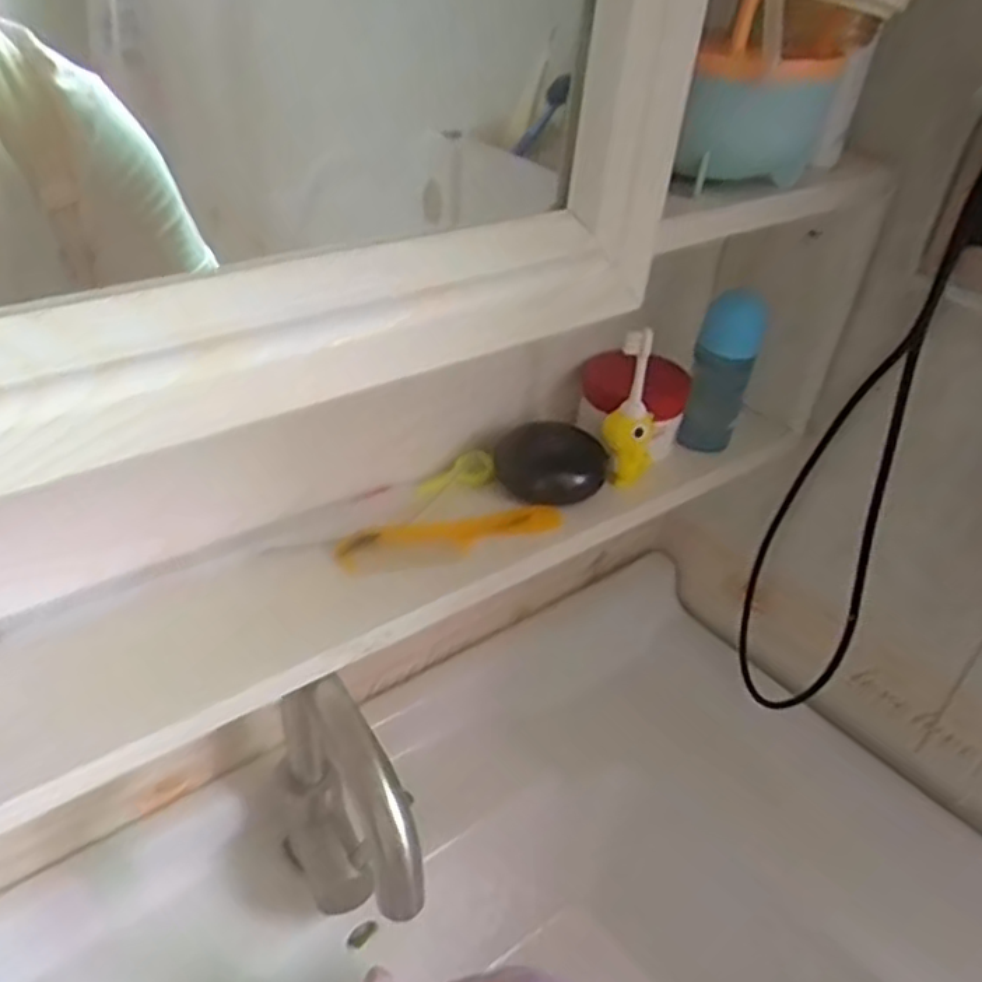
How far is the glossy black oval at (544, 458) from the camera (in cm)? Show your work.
Edge pixels: (492, 462), (609, 462)
Real size ≈ 7.3 cm
Size in the image = 609 − 492 = 117 px
Focal length ≈ 830 px
Distance from the camera = focal length × real size ÷ size in the image = 830 × 7.3 ÷ 117 = 51.8 cm
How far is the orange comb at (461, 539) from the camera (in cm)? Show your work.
Edge pixels: (333, 551), (562, 517)
Real size ≈ 13.4 cm
Size in the image = √((562 − 333)² + (551 − 517)²) = 232 px
Distance from the camera = focal length × real size ÷ size in the image = 830 × 13.4 ÷ 232 = 47.9 cm
